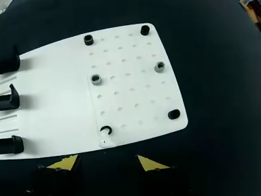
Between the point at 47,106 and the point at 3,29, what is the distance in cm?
23.8

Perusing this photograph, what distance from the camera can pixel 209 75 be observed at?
19.7 cm

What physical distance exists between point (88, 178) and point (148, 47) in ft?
0.62

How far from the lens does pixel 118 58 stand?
7.06 inches

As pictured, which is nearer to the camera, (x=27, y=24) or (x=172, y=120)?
(x=172, y=120)

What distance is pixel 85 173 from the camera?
15.1 centimetres

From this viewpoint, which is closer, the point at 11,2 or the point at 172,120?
the point at 172,120

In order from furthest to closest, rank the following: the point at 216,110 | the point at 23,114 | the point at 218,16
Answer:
1. the point at 218,16
2. the point at 216,110
3. the point at 23,114

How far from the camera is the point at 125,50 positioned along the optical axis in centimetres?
18.3

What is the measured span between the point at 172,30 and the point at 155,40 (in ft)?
0.16

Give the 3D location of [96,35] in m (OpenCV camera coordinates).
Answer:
(-0.045, -0.089, 0.186)

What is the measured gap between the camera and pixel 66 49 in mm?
177

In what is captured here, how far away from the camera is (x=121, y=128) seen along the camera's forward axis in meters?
0.16

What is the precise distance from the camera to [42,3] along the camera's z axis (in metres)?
0.21

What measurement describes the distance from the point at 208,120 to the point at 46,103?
0.725ft

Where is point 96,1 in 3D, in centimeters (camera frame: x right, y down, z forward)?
(-5.5, -17.9, 21.7)

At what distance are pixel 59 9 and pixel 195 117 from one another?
11.49 inches

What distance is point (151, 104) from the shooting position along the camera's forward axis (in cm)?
17.0

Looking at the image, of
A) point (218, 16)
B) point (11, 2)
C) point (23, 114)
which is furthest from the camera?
point (11, 2)

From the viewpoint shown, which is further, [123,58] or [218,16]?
[218,16]

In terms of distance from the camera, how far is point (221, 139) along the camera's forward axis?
0.576ft

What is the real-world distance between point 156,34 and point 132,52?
5.1 cm

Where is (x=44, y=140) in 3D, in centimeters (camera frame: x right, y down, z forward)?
(-10.5, 5.3, 14.8)
